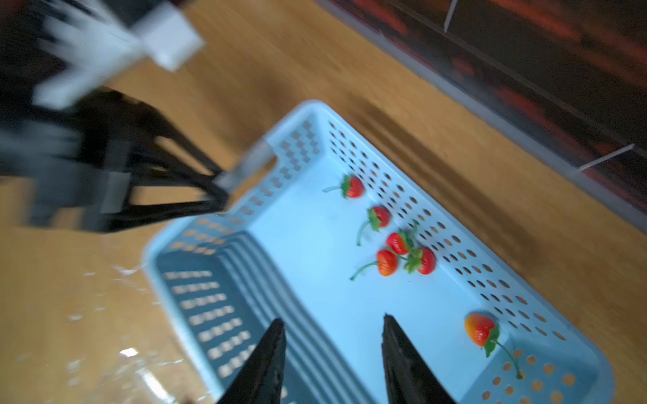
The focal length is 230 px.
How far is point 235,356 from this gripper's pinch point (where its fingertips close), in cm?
14.3

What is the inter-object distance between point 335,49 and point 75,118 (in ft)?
1.106

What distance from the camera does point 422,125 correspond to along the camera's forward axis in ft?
1.009

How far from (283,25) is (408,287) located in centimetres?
42.6

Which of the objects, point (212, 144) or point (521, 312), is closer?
point (521, 312)

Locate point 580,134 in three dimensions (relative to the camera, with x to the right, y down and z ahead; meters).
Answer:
(0.297, -0.072, 0.262)

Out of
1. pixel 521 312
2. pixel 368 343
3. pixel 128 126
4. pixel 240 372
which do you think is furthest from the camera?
pixel 368 343

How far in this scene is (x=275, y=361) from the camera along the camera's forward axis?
8.3 cm

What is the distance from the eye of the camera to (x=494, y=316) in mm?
229

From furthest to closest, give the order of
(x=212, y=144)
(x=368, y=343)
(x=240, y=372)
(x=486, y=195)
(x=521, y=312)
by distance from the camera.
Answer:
(x=212, y=144)
(x=486, y=195)
(x=368, y=343)
(x=521, y=312)
(x=240, y=372)

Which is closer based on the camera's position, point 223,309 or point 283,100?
point 223,309

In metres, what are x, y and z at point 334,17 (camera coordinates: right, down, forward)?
(0.016, -0.291, 0.384)

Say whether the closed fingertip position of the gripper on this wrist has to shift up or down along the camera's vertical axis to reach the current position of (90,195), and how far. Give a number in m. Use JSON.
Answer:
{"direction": "up", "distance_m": 0.053}

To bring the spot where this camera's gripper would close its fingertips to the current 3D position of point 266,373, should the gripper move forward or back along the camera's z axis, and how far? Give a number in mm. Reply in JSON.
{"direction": "back", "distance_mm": 21}

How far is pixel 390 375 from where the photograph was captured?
0.072 m

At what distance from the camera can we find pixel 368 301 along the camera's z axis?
0.246 meters

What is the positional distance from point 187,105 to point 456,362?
465 millimetres

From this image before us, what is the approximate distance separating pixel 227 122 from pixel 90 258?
0.247 m

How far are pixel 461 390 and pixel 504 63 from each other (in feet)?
1.118

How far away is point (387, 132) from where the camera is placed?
1.012ft

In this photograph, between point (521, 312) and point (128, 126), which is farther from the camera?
point (521, 312)

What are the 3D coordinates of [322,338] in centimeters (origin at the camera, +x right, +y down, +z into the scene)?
(-0.2, 13.5, 23.9)

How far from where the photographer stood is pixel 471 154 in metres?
0.290

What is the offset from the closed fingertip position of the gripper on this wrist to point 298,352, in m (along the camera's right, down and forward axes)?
(-0.028, 0.097, 0.142)

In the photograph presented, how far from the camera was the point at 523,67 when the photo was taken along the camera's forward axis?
26.2cm

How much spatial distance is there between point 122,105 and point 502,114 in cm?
41.0

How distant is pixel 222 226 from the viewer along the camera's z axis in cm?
24.2
